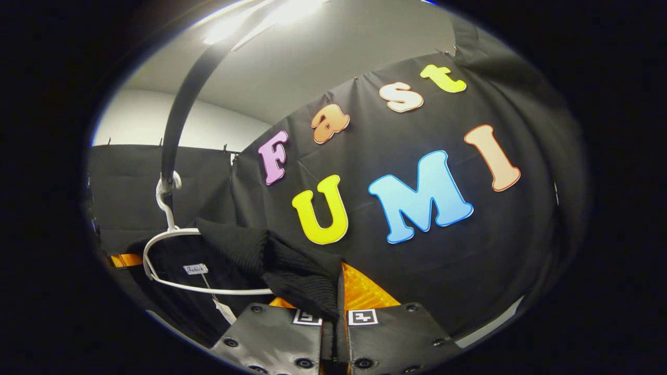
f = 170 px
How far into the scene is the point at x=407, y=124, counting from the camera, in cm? 62.1
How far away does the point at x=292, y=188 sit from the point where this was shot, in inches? 35.6
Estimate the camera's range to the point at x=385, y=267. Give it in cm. 58.7
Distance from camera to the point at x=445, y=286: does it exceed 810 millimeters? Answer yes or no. no
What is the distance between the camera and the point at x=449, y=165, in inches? 20.3
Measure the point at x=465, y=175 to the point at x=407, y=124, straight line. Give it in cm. 34.5
